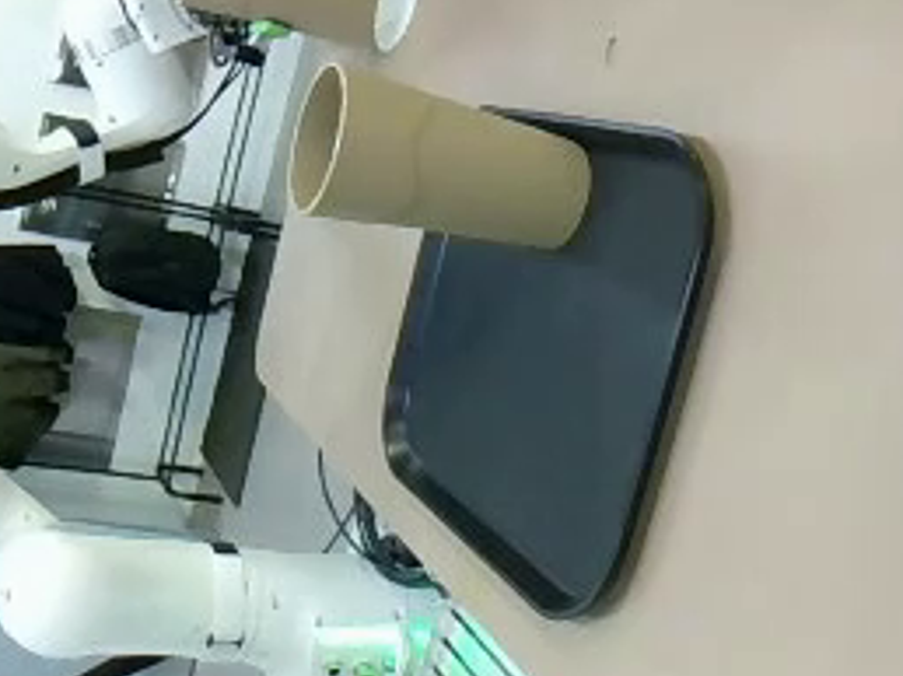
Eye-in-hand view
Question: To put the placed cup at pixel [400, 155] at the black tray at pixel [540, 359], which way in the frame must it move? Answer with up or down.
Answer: down

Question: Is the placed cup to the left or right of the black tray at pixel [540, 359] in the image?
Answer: left

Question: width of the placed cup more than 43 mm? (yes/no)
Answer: yes

